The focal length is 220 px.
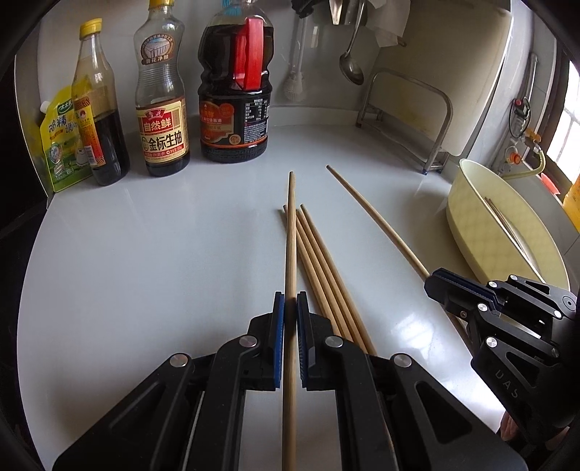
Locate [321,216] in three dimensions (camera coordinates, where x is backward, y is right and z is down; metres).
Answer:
(-0.237, 0.034, -0.027)

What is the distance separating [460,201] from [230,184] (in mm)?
291

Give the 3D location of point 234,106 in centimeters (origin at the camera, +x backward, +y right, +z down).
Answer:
(-22.5, -6.7, -16.3)

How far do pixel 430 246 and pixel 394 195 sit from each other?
0.10 meters

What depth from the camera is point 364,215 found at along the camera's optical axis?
24.9 cm

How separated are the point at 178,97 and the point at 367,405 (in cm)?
30.3

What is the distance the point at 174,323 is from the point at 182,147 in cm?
21.5

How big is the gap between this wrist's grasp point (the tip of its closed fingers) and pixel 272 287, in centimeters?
4.6

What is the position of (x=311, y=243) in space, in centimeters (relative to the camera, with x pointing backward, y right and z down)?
(-20.5, 2.0, 0.1)

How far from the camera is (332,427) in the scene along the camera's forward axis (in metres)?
0.11

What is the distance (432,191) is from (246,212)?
316 mm

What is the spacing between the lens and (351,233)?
22.6 centimetres

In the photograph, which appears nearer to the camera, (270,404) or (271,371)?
(271,371)

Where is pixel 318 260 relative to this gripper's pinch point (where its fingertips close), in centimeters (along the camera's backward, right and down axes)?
(-6.3, 2.5, -1.8)

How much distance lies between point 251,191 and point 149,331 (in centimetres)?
18.2

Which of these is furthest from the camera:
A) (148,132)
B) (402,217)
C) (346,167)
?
(346,167)

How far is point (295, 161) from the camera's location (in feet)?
1.02

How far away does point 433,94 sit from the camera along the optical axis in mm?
275

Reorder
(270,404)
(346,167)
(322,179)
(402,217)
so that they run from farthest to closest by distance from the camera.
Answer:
(346,167), (322,179), (402,217), (270,404)

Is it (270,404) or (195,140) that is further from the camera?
(195,140)

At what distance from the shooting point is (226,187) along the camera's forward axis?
25.1cm

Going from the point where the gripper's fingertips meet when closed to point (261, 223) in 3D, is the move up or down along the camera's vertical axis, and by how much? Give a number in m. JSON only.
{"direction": "up", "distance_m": 0.053}

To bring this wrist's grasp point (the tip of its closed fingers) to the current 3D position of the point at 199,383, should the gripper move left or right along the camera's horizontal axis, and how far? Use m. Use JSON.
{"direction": "left", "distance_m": 0.032}

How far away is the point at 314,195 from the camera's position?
261mm

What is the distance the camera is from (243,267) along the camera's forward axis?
0.601 ft

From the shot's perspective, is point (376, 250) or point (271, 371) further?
point (376, 250)

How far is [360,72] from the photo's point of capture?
32.1cm
